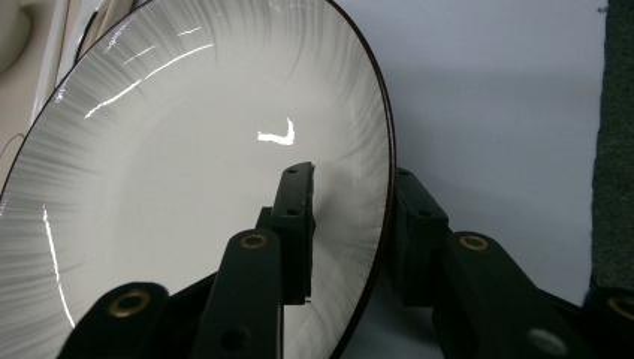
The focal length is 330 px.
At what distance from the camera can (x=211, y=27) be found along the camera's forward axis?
155 mm

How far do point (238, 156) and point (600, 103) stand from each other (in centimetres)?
12.4

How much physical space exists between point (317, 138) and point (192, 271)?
0.07 metres

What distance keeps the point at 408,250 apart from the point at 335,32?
0.240 feet

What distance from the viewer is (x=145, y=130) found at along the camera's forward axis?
170mm

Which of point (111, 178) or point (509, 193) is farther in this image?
point (111, 178)

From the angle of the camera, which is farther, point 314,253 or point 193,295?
point 314,253

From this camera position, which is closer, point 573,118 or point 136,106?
point 573,118

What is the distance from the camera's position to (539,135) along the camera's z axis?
10.1 cm

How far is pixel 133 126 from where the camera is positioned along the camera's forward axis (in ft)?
0.56

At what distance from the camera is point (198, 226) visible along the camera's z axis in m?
0.14

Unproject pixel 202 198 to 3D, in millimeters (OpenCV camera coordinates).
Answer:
(-49, 8, 139)

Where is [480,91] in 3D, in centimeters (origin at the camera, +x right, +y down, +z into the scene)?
(5.7, -3.0, 11.1)

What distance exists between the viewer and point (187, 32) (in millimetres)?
159

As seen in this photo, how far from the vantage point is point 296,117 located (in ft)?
0.41

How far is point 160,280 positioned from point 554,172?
0.15 metres

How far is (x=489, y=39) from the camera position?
0.12 metres
